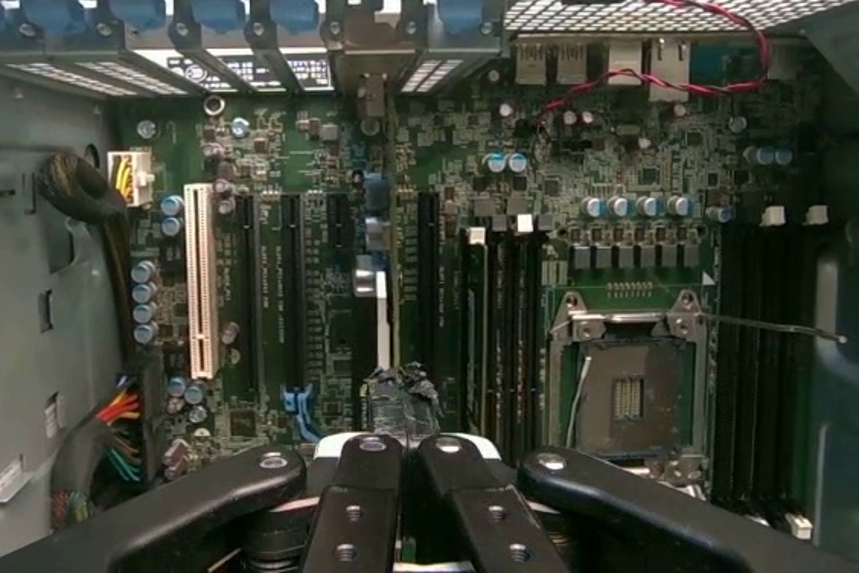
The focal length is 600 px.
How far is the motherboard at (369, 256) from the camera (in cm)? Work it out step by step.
Actual size ≈ 27.6 cm
Endpoints: (131, 248), (725, 268)
Apparent size = sqrt((725 - 131)^2 + (268 - 248)^2) = 594 px
Depth = focal length * actual size / apparent size = 600 * 27.6 / 594 = 27.9 cm
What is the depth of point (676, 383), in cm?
28.5
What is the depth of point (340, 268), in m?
0.28
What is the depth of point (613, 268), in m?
0.28
